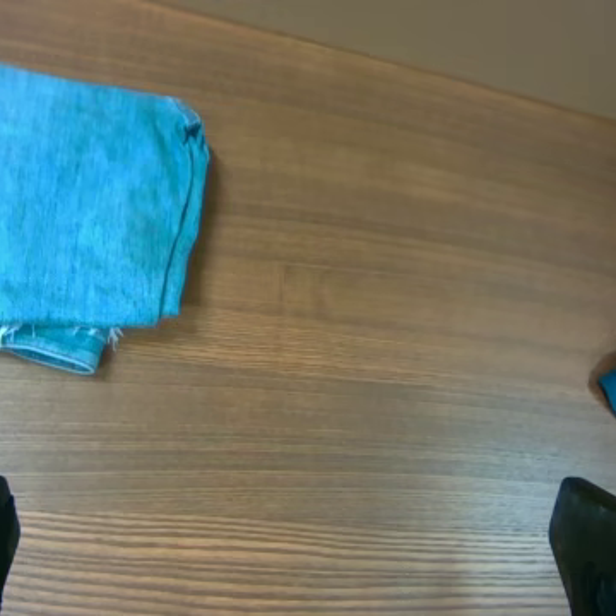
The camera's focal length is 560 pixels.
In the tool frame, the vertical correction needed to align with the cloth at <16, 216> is 48 millimeters down.
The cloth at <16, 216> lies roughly 396 millimeters from the fingertips.
